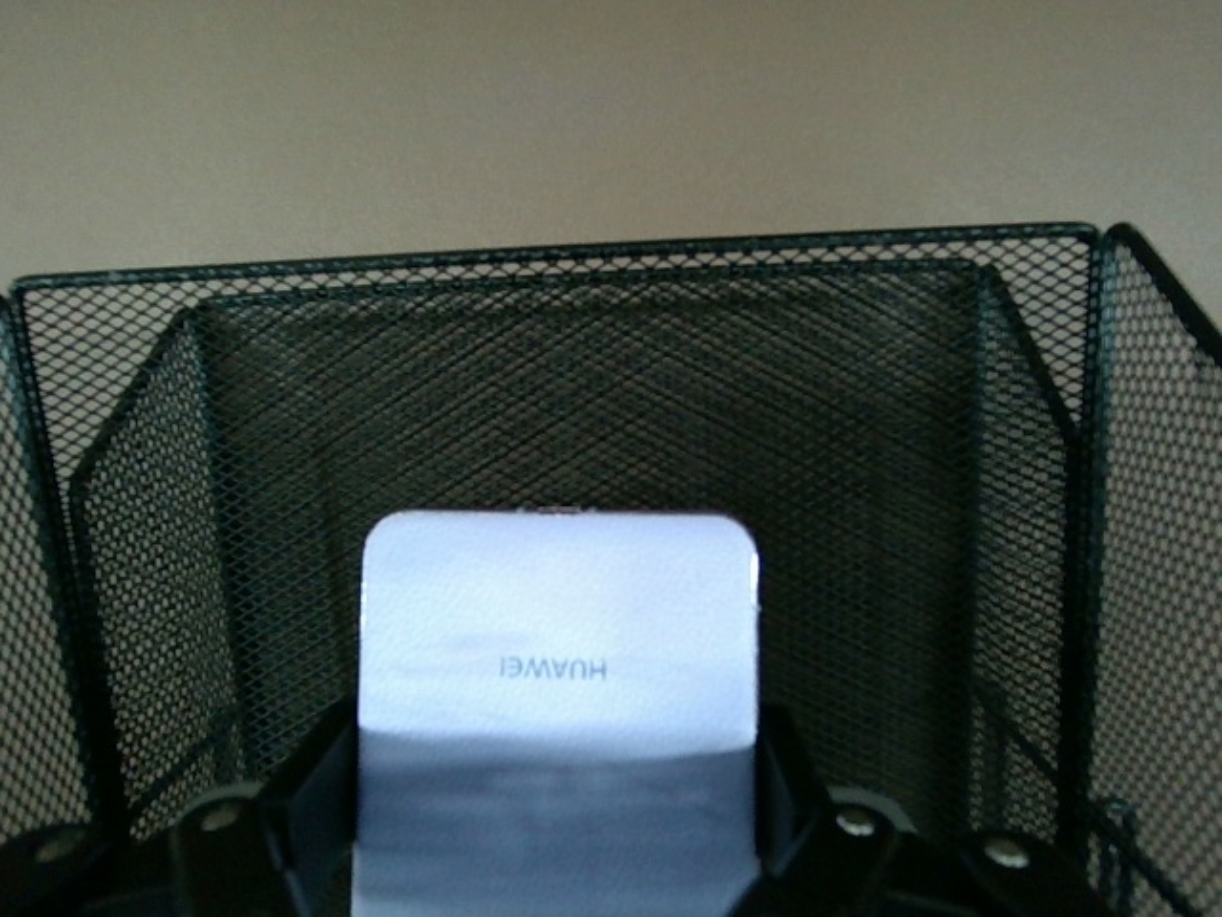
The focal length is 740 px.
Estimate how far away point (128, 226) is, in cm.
22.9
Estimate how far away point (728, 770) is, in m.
0.136
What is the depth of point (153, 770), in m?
0.205
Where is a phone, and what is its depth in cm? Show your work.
Position in the image: (558, 705)
Edges: (358, 713), (757, 713)
Size in pixels = 757 - 358 = 399 px
Actual size: about 7.5 cm
Distance from the camera = focal length * actual size / size in pixels = 740 * 7.5 / 399 = 13.9 cm
